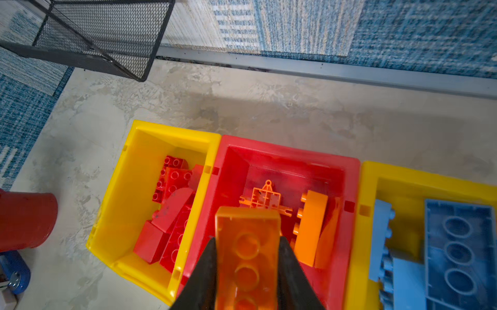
Measured along its longest side, the yellow bins seen at (151, 134) is about 183 millimetres.
The yellow bins seen at (151, 134) lies at roughly 220 millimetres from the camera.
